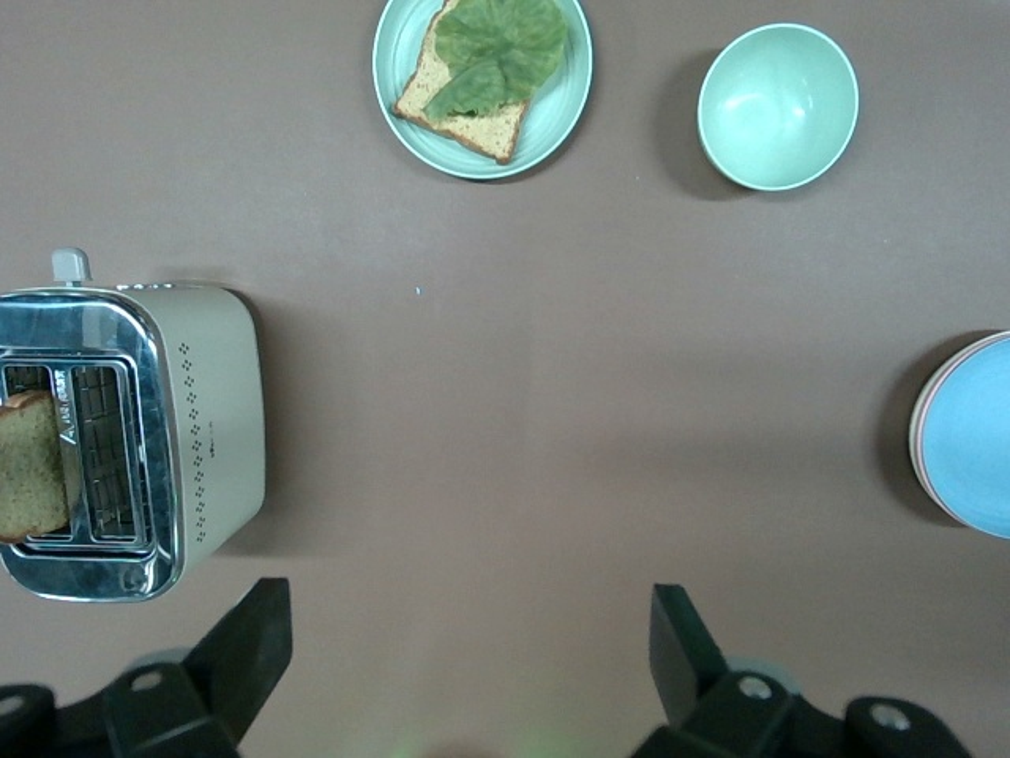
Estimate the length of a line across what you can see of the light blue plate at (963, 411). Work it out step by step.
Actual size: about 16.3 cm
Edges: (960, 352), (960, 520)
Apparent size = 520 - 352 = 168 px
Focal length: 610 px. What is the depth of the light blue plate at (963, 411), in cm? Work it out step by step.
Depth = focal length * actual size / apparent size = 610 * 16.3 / 168 = 59.2 cm
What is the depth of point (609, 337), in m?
0.607
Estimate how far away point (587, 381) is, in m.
0.616
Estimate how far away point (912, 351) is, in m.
0.596
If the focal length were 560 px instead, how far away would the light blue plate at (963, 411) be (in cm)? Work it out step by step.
Depth = focal length * actual size / apparent size = 560 * 16.3 / 168 = 54.3 cm
